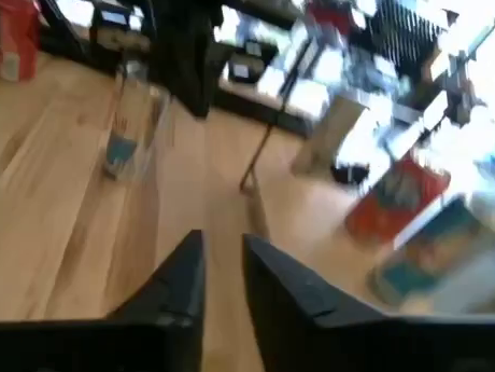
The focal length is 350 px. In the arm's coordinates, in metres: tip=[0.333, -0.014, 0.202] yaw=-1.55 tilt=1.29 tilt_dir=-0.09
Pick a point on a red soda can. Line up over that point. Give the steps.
Red soda can: at (413, 183)
Where the gripper would land: below the picture
Gap right in the picture ≈ 0.259 m
Gap up in the picture ≈ 0.228 m
Picture right, in the arm's axes = (cos(yaw), sin(yaw)) = (cos(-1.55), sin(-1.55)) = (0.021, -1.000)
Picture up, in the arm's axes = (-sin(yaw), cos(yaw)) = (1.000, 0.021)
Move = gap right * picture right + gap up * picture up = 0.259 * (0.021, -1.000) + 0.228 * (1.000, 0.021) = (0.233, -0.254) m
New position = tip + move = (0.333, -0.014) + (0.233, -0.254) = (0.566, -0.268) m
Distance to move = sqrt(0.233^2 + (-0.254)^2) = 0.345 m
Already lined up (within 0.02 m)? 0.345 >= 0.02, so no
